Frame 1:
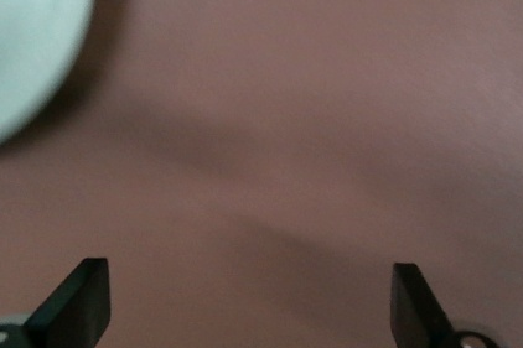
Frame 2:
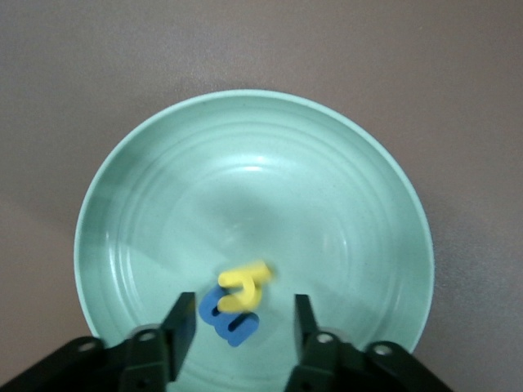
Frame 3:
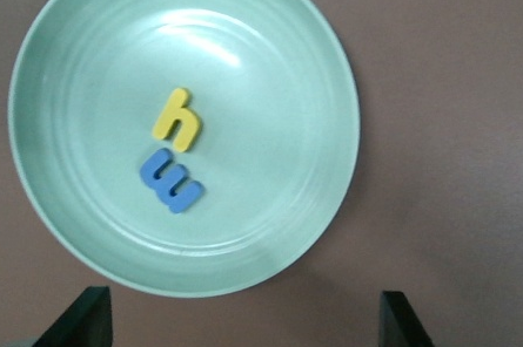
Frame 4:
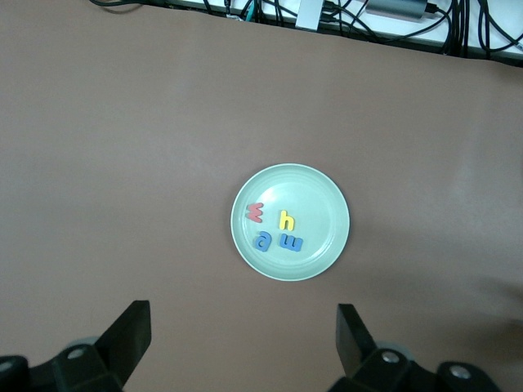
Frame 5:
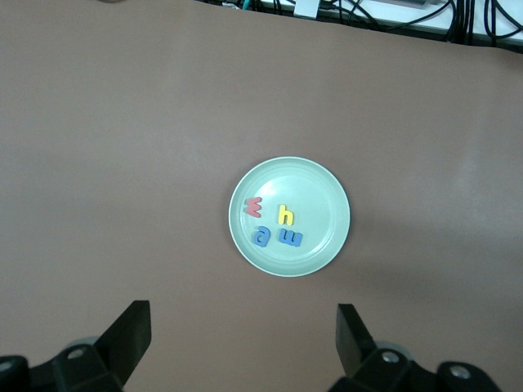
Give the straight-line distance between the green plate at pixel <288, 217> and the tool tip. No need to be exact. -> approx 38 cm
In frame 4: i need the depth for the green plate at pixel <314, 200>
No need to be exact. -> Somewhere near 55 cm.
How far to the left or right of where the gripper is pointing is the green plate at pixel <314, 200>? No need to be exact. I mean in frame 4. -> Roughly 10 cm to the right.
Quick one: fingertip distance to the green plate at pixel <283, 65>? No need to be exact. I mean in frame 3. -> 14 cm from the fingertips.
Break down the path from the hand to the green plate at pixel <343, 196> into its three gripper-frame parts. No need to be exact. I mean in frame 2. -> Estimate: 6 cm to the right, 6 cm up and 2 cm forward.
